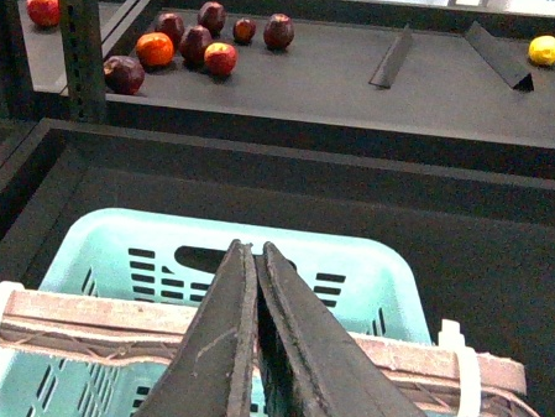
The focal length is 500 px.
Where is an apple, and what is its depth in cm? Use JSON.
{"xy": [220, 55], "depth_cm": 110.5}
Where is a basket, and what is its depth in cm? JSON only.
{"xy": [118, 253], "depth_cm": 43.4}
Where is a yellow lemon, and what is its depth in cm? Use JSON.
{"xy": [544, 48], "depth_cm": 122.6}
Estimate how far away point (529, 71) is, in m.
1.221
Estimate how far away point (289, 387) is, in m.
0.070
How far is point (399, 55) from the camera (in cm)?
125.4
